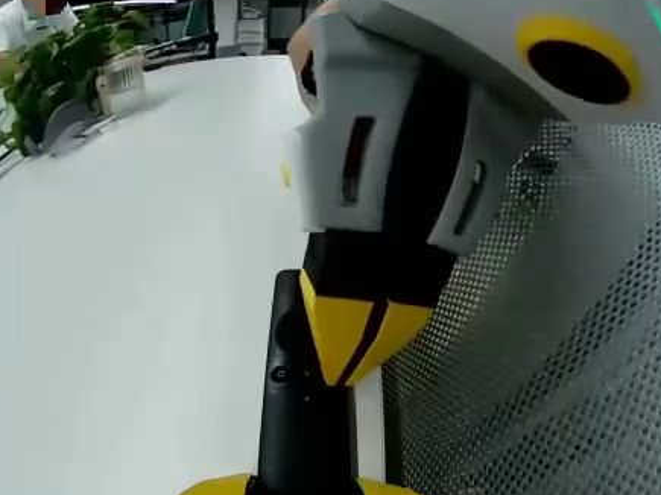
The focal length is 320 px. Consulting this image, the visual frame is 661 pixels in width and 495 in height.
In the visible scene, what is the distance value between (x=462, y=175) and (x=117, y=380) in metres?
0.185

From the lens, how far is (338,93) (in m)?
0.084

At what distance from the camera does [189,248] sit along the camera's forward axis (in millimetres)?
215

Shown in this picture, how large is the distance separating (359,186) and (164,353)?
0.132m

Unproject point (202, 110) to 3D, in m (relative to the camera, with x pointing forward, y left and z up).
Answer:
(0.500, 0.214, 0.254)

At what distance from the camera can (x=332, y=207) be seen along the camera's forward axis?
0.098 meters

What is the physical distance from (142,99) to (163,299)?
22.92 inches

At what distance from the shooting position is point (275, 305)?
168 mm

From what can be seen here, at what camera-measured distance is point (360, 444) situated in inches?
4.91

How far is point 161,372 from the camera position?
0.140m

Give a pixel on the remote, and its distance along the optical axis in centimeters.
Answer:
(295,430), 11.8 centimeters

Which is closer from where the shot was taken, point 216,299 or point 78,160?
point 216,299

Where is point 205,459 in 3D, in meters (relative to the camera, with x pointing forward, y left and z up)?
(0.110, 0.055, -0.090)

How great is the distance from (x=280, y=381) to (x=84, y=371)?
11.7cm

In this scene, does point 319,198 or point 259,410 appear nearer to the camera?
point 319,198

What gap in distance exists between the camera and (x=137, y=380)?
134mm

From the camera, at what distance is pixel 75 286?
0.587 feet

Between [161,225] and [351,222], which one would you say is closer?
[351,222]
